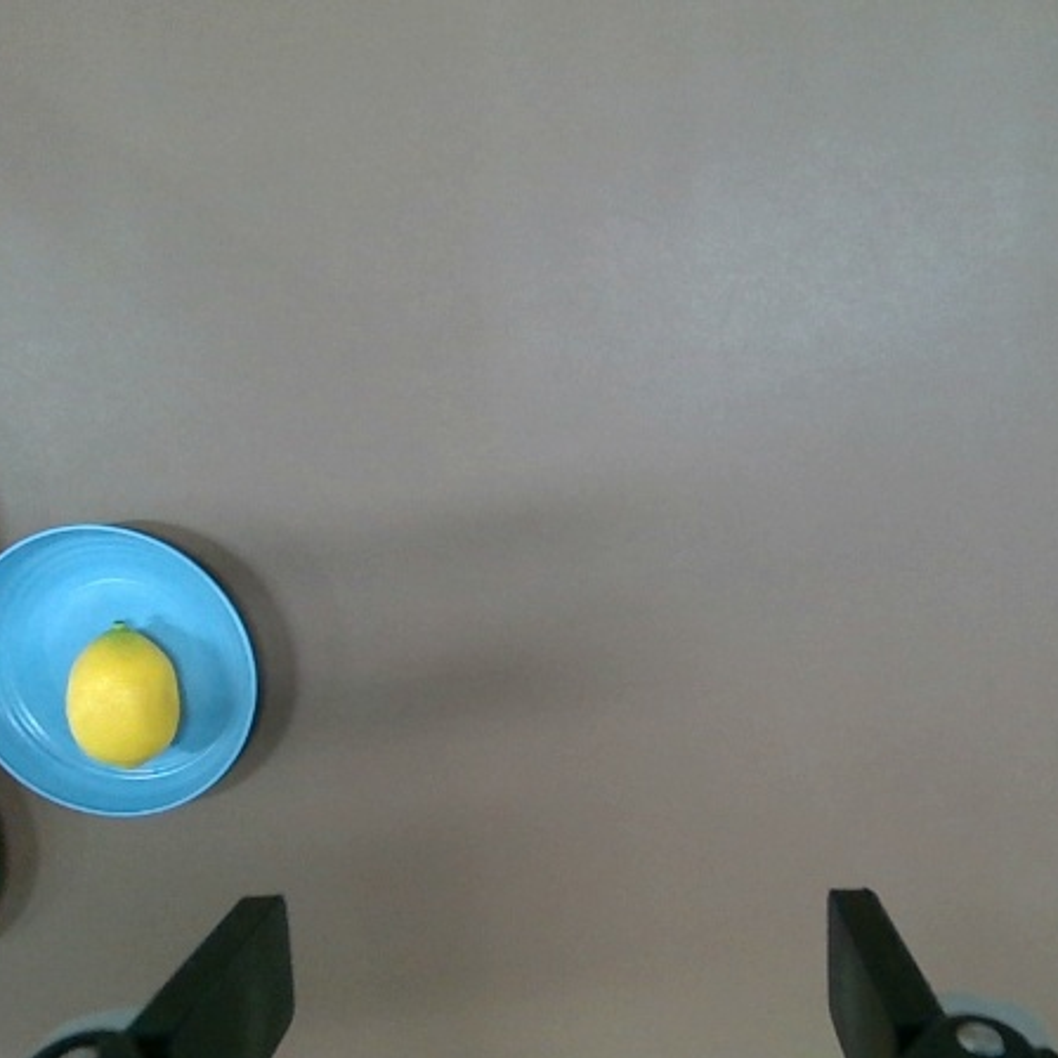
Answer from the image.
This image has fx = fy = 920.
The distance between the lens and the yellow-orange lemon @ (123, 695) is 55.9 cm.
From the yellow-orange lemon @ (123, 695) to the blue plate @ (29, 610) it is 10.7 cm.
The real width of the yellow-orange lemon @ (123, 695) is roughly 7.8 cm.
